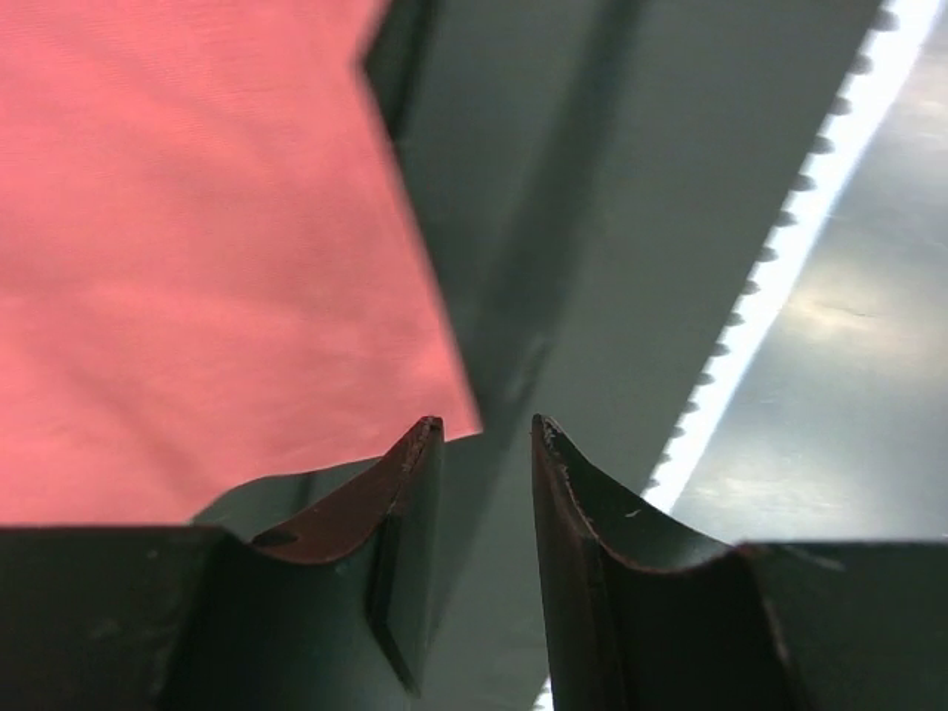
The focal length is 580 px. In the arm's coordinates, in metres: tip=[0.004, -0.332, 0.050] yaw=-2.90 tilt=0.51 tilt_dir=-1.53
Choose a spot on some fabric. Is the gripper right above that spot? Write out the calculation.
Fabric: at (222, 317)
Going straight down, the gripper lands at: (473, 372)
Gap right in the picture ~ -0.074 m
Gap up in the picture ~ 0.022 m
Picture right, in the arm's axes = (cos(yaw), sin(yaw)) = (cos(-2.90), sin(-2.90)) = (-0.971, -0.239)
Picture up, in the arm's axes = (-sin(yaw), cos(yaw)) = (0.239, -0.971)
Move = gap right * picture right + gap up * picture up = -0.074 * (-0.971, -0.239) + 0.022 * (0.239, -0.971) = (0.077, -0.004) m
Goal = tip + move = (0.004, -0.332) + (0.077, -0.004) = (0.081, -0.336) m
Distance to move = sqrt(0.077**2 + (-0.004)**2) = 0.077 m
Lined up (within 0.02 m)? 0.077 >= 0.02, so no
